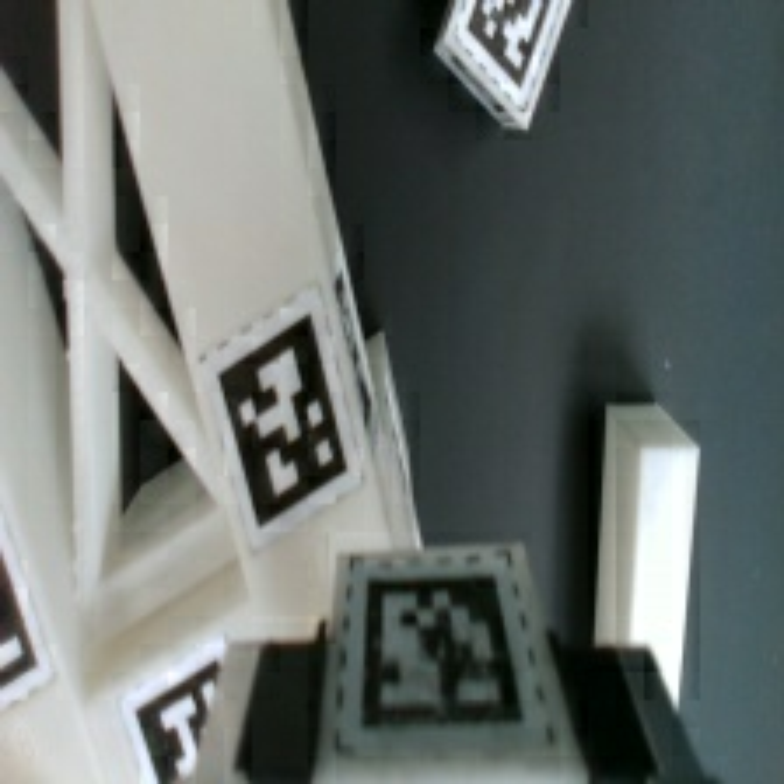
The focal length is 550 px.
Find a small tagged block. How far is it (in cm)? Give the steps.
Location: (502, 50)
Edge pixels: (444, 33), (547, 67)
Size in pixels = √((547 − 444)² + (67 − 33)²) = 108 px
Real size ≈ 3.2 cm
Distance from the camera = focal length × real size ÷ size in pixels = 550 × 3.2 ÷ 108 = 16.3 cm
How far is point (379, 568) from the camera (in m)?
0.09
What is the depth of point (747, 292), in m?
0.21
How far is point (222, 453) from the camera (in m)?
0.11
